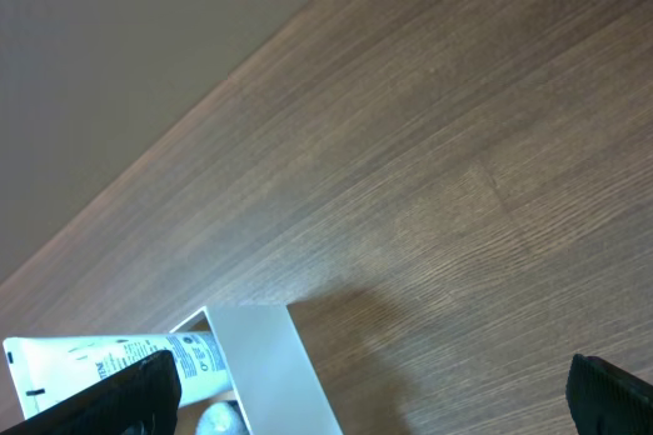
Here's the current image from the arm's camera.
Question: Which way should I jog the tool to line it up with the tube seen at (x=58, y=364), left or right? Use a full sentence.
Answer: Compared with the jaws, the tube seen at (x=58, y=364) is off to the left.

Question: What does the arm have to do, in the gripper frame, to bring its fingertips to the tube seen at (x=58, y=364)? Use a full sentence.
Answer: The TCP reaches the tube seen at (x=58, y=364) after a tool-frame translation of 7.7 in left, 4.2 in down and 4.4 in forward.

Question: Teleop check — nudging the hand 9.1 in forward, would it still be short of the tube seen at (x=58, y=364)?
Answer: Nope.

